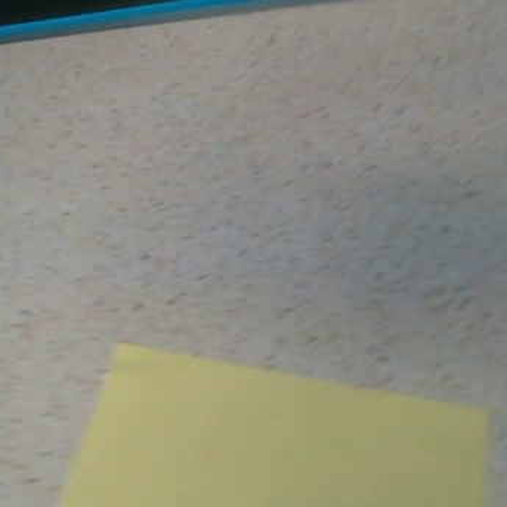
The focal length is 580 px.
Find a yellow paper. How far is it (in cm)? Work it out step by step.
Location: (206, 451)
Edge pixels: (84, 444), (485, 444)
Span in the image = 485 - 84 = 401 px
True span ≈ 19.3 cm
Depth = focal length * true span / span in the image = 580 * 19.3 / 401 = 27.9 cm
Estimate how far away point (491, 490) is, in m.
0.245
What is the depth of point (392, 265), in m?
0.314
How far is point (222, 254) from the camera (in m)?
0.341
